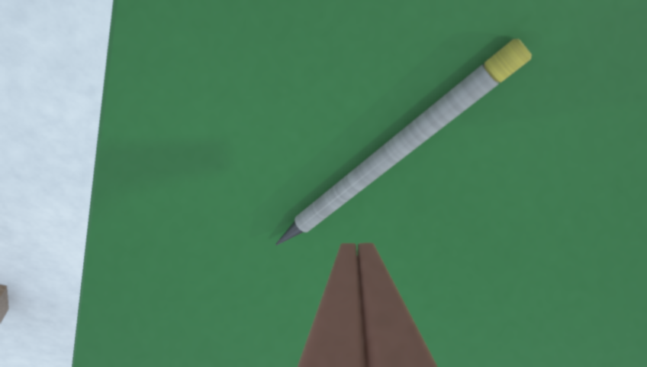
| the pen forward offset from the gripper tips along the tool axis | 0.05m |
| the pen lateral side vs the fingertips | right |
